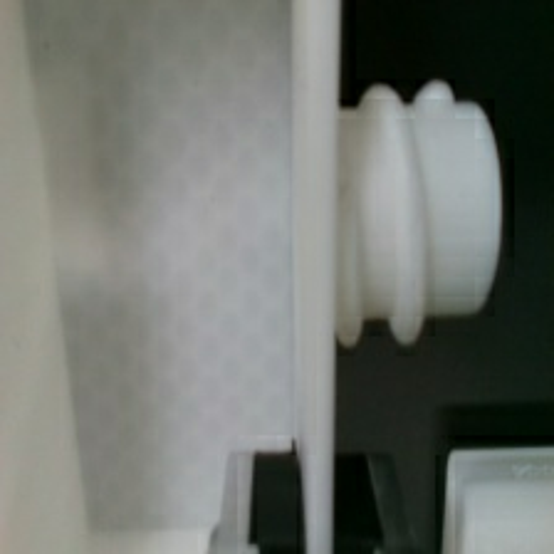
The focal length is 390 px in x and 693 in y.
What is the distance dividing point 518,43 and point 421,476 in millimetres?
65

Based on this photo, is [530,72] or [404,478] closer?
[530,72]

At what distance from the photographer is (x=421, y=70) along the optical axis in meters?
0.088

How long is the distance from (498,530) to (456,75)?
63mm

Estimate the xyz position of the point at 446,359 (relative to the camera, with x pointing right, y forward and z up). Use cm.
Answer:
(4.3, 10.1, -1.3)

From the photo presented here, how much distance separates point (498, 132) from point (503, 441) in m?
0.047

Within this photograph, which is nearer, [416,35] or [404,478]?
[416,35]

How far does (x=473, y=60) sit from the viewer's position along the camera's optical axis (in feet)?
0.287

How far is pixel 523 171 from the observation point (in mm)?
92

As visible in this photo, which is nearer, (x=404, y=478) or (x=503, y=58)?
(x=503, y=58)

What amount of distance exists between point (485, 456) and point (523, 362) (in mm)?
17

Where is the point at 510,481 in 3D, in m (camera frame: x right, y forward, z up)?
(0.057, 0.097, -0.029)

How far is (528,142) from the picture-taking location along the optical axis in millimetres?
91

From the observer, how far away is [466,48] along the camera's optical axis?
0.286 ft

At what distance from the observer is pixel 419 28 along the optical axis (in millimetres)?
87

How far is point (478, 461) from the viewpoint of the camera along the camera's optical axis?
0.102m

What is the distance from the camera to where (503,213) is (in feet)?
0.308

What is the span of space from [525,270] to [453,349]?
0.020 metres

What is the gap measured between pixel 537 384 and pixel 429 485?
1.24 inches

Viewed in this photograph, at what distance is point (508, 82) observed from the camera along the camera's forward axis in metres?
0.088

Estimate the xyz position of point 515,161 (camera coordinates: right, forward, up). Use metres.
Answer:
(0.055, 0.092, 0.015)
